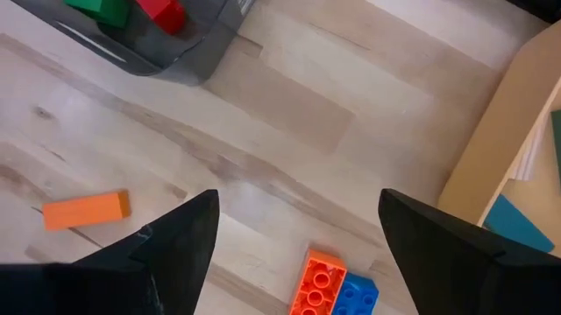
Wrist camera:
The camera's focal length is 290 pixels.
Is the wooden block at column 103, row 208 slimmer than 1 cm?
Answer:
no
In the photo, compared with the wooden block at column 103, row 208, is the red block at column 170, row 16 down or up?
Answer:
up
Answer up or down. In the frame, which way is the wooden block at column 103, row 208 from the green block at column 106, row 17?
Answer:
down
